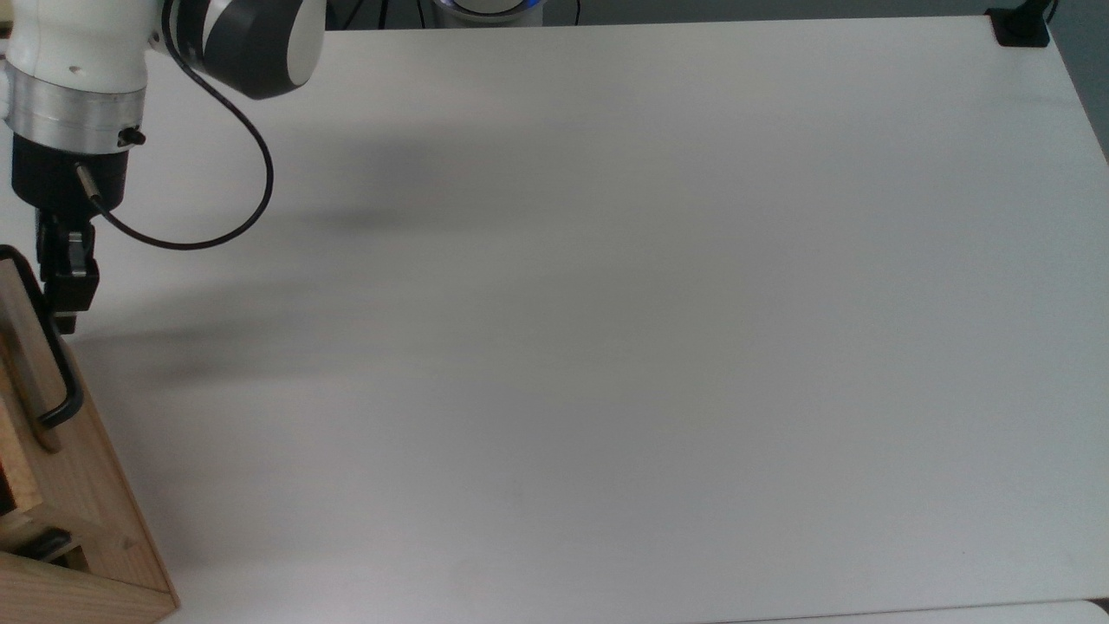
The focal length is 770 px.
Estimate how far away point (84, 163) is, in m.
0.57
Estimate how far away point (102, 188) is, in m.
0.58
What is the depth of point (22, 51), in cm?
50.9
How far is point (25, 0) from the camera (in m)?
0.49
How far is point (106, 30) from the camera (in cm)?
50.9
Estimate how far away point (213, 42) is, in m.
0.57
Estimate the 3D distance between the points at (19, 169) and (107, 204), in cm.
5.9
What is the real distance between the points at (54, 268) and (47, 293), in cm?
2.1
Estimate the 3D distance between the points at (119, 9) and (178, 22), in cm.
6.2
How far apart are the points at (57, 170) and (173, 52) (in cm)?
12.4
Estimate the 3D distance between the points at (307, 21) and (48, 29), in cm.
16.8
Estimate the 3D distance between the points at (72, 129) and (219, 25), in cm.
12.5
